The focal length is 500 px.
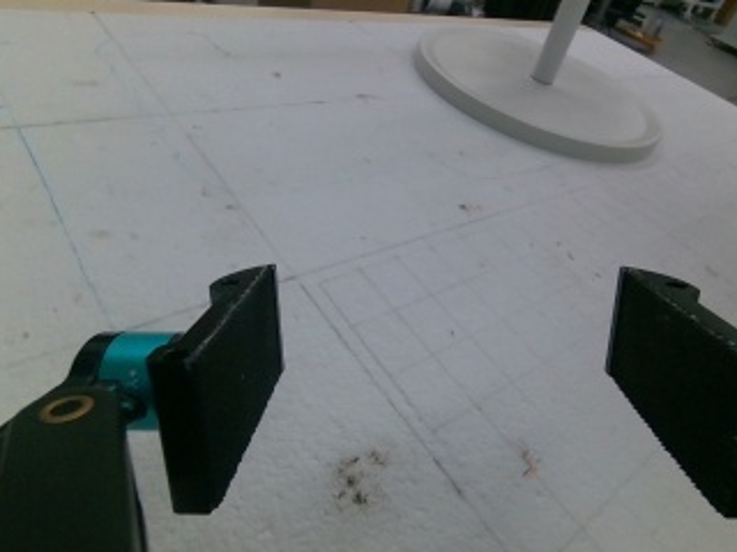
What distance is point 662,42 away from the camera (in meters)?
3.01

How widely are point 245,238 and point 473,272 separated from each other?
99 millimetres

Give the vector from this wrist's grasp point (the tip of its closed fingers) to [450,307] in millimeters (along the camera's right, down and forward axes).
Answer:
(17, 5, 90)

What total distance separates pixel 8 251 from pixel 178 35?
213 millimetres

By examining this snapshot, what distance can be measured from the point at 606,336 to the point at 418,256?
8.9 centimetres

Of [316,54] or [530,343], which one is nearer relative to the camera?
[530,343]

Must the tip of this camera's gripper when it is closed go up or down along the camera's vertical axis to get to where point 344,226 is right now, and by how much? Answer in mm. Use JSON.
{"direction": "up", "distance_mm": 30}

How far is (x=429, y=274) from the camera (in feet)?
0.70

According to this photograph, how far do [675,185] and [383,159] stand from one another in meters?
0.22

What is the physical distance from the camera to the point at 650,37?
2892 millimetres

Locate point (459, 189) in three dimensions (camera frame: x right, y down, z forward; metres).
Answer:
(0.050, -0.047, 0.270)

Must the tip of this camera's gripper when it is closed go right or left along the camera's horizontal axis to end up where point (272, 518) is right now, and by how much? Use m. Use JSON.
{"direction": "left", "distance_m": 0.041}

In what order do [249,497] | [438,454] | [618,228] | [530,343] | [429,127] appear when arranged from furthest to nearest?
[429,127] > [618,228] > [530,343] > [438,454] > [249,497]

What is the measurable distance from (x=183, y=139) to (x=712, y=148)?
1.406ft

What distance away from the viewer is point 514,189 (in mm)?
284

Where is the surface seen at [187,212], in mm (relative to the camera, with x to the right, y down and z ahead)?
(-73, -26, 209)

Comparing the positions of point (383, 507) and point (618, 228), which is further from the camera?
point (618, 228)

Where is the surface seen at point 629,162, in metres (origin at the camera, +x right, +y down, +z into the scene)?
(0.190, -0.083, 0.350)

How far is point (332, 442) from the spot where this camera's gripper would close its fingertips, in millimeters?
62

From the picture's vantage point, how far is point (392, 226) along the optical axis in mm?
233

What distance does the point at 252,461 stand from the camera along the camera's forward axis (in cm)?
14.1

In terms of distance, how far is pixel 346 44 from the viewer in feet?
1.27

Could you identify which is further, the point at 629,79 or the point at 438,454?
the point at 629,79

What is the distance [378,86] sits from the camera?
0.34 m

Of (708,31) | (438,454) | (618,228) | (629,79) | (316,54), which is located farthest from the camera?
(708,31)

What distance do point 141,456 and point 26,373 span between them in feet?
0.17

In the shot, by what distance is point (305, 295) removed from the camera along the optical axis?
18.9 centimetres
